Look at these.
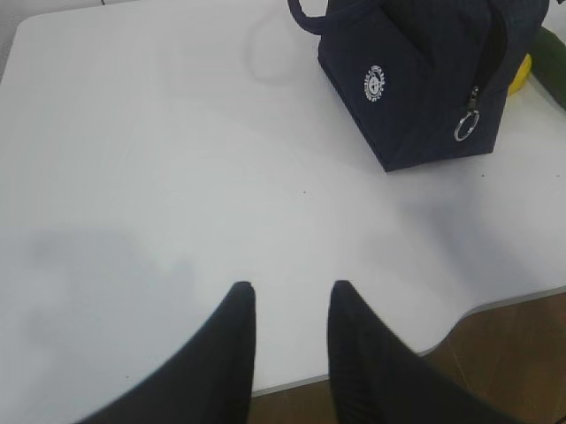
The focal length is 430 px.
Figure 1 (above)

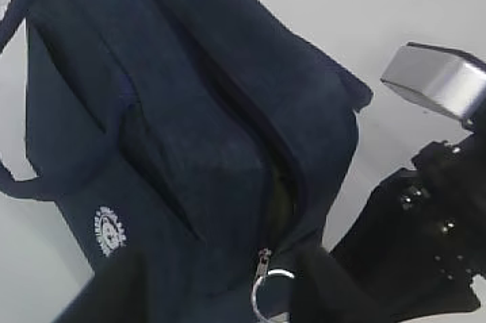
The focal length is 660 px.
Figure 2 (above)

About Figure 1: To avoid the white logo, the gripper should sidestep left.
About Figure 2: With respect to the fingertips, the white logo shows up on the left side of the frame.
